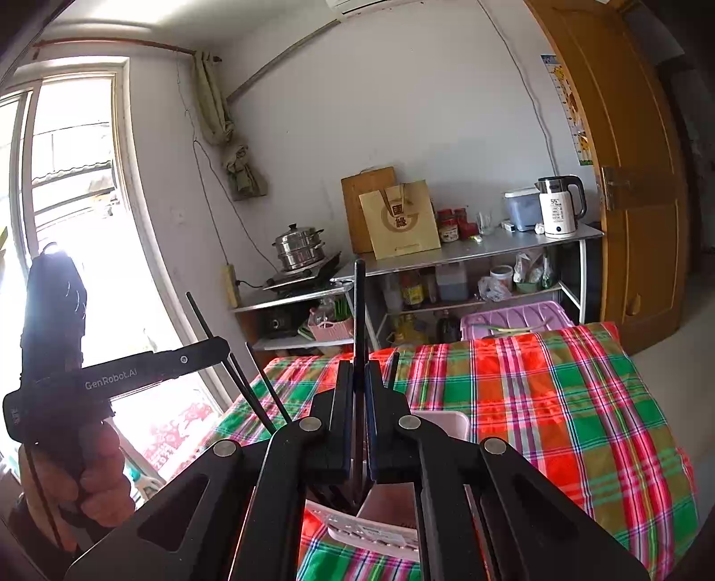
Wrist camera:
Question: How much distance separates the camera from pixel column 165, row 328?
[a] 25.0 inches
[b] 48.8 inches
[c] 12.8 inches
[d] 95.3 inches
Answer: [b]

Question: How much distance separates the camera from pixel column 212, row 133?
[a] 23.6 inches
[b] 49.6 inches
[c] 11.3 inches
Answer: [b]

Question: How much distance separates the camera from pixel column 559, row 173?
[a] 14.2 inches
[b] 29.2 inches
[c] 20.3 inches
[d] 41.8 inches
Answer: [d]

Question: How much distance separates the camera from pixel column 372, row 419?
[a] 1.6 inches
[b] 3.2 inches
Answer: [b]

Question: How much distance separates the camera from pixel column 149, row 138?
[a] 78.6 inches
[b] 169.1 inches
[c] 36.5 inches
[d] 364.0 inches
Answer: [c]

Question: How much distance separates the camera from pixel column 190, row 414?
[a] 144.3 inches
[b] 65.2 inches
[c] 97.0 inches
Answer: [b]

